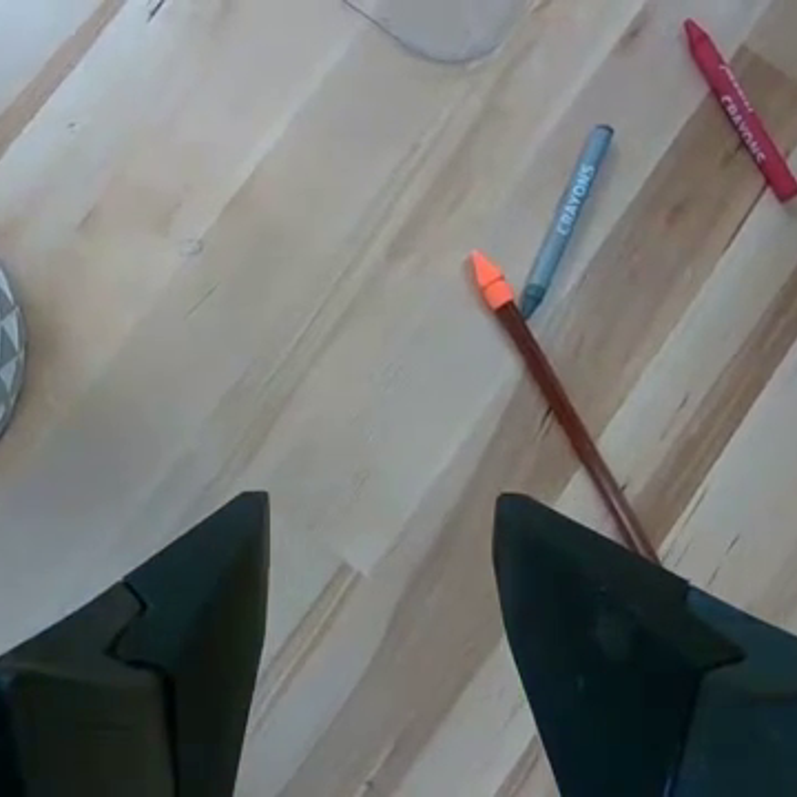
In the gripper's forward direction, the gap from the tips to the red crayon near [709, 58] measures 23.6 centimetres.
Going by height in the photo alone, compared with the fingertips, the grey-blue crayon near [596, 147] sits higher.
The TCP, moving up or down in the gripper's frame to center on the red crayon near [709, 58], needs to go 9.1 centimetres up.
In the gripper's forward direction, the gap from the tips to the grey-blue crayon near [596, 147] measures 21.9 centimetres.
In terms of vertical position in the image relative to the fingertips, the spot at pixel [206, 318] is further up.
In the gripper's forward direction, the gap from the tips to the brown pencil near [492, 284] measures 18.8 centimetres.
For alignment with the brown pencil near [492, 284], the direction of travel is right.
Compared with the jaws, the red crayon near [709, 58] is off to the right.
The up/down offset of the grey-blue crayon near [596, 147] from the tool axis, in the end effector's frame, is 5.5 centimetres up.
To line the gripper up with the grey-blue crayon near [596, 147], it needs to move 10.0 centimetres to the right.
